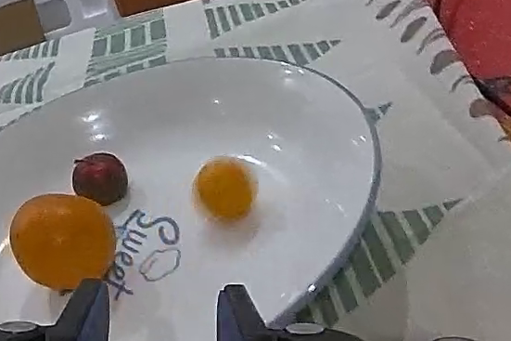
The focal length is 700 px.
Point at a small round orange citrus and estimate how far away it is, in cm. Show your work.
Location: (59, 232)
Endpoints: (10, 242), (115, 242)
Apparent span = 115 - 10 = 105 px
True span: about 4.3 cm
Depth = focal length * true span / apparent span = 700 * 4.3 / 105 = 28.7 cm
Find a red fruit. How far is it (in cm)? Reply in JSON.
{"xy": [101, 177], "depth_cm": 31.9}
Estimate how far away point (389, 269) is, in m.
0.237
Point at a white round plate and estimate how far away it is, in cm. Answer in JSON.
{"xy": [307, 136], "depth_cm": 28.4}
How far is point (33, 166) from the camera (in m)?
0.343
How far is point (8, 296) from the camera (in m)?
0.287
